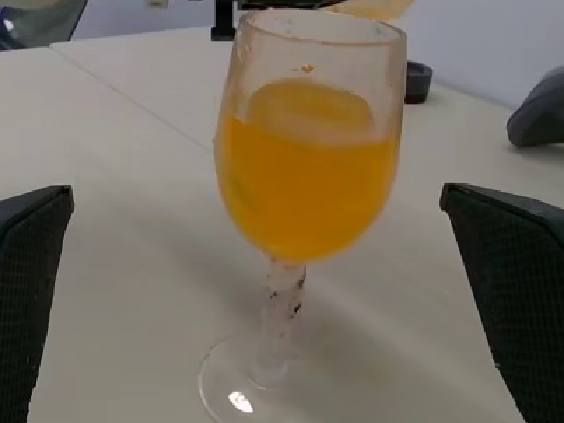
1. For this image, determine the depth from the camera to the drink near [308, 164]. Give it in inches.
7.1 in
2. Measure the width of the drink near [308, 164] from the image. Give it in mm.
62 mm
